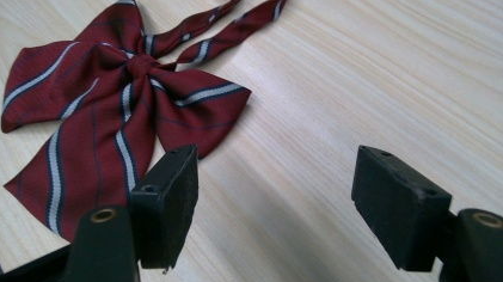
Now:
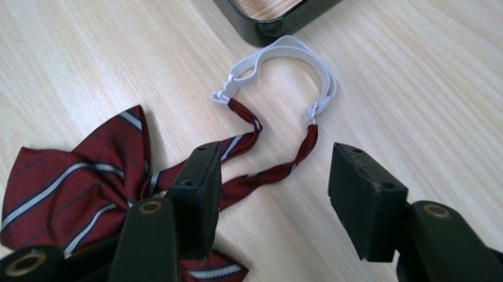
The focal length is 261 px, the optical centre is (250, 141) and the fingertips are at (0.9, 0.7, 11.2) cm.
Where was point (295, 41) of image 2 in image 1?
out of view
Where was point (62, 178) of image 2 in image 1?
[61, 58]
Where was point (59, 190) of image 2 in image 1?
[58, 68]
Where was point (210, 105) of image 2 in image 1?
out of view
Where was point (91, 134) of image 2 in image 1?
[89, 25]
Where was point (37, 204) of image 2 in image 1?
[37, 84]
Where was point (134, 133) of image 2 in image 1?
[130, 10]
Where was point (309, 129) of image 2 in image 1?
out of view
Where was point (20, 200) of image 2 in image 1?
[20, 83]
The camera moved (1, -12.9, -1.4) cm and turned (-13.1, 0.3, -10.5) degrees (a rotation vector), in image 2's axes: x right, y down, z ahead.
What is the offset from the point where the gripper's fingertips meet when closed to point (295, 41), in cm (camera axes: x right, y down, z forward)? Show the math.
Match in image 1: out of view, so can't triangulate
Depth by eye ≈ 16.6 cm
Right of the camera = (x - centre x) · depth / focal length = (295 - 250) · 16.6 / 261 = 2.9 cm
Down from the camera = (y - centre y) · depth / focal length = (41 - 141) · 16.6 / 261 = -6.4 cm
Offset = (right, down, depth) - fingertips = (2.9, -6.4, 16.6) - (0.9, 0.7, 11.2) = (2.0, -7.1, 5.4) cm
Would the fingertips close on that exact spot? no
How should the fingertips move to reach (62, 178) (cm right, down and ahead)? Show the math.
Match in image 1: (61, 58)
Lens distortion: small
Without the rotation = (61, 58) rotated by (13.1, -0.3, 10.5) degrees = (61, -54)
Parallax in y = -54 - 178 = -232 px
Pixels from centre = -54 - 141 = -195 px
Depth = (focal length · move down - pixels from centre · move ahead) / parallax = (261 · (-12.9) - (-195) · (-1.4)) / (-232) = (-3366.9 - 273) / (-232) = -3639.9 / (-232) = 15.7 cm
Right of the camera = (x - centre x) · depth / focal length = (62 - 250) · 15.7 / 261 = -11.3 cm
Down from the camera = (y - centre y) · depth / focal length = (178 - 141) · 15.7 / 261 = 2.2 cm
Offset = (right, down, depth) - fingertips = (-11.3, 2.2, 15.7) - (0.9, 0.7, 11.2) = (-12.2, 1.5, 4.5) cm
Would the fingertips close on that exact spot? no
